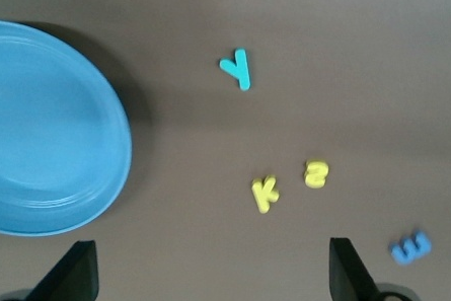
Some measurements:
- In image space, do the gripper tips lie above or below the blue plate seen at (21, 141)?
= Below
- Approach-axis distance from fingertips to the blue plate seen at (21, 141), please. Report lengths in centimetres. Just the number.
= 18.8
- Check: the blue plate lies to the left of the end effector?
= Yes
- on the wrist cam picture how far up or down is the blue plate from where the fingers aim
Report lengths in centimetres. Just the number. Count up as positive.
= 0.6
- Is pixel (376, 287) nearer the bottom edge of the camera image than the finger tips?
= Yes
